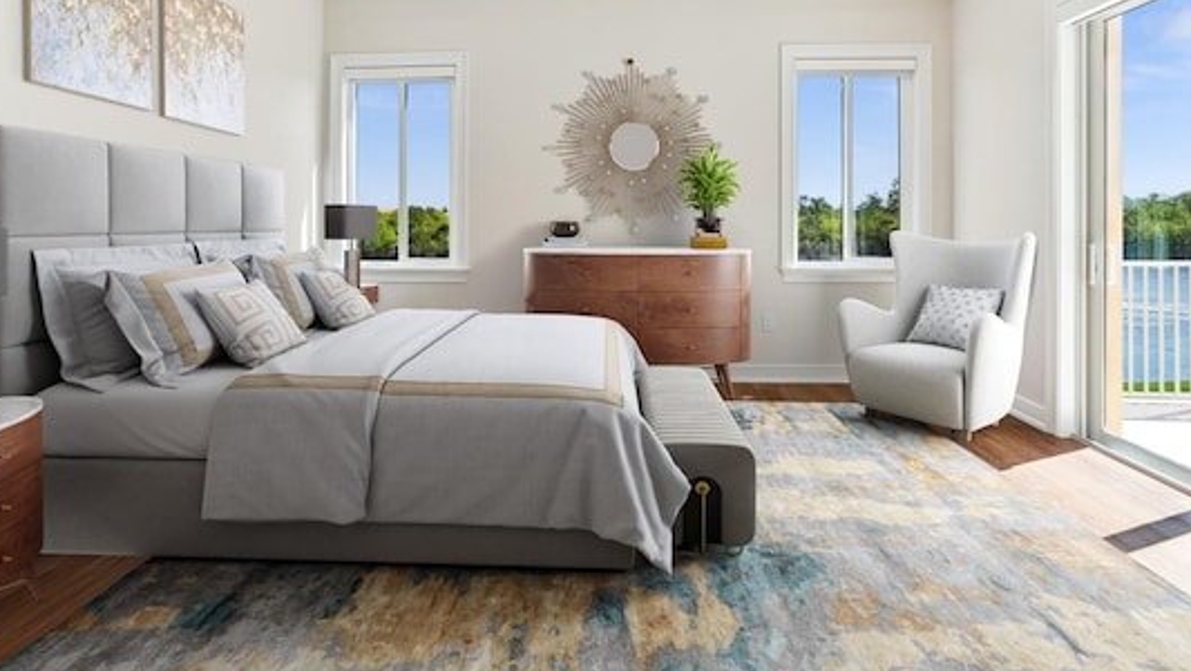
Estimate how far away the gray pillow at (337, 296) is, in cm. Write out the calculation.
Opposite edges: (314, 269), (340, 329)
Physical size ~ 30.3 cm
Size in pixels = sqrt((340 - 314)**2 + (329 - 269)**2) = 65 px
Focal length ~ 690 px
Depth = focal length * physical size / size in pixels = 690 * 30.3 / 65 = 321.6 cm
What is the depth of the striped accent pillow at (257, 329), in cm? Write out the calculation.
Opposite edges: (219, 286), (265, 362)
Physical size ~ 31.4 cm
Size in pixels = sqrt((265 - 219)**2 + (362 - 286)**2) = 89 px
Depth = focal length * physical size / size in pixels = 690 * 31.4 / 89 = 243.4 cm
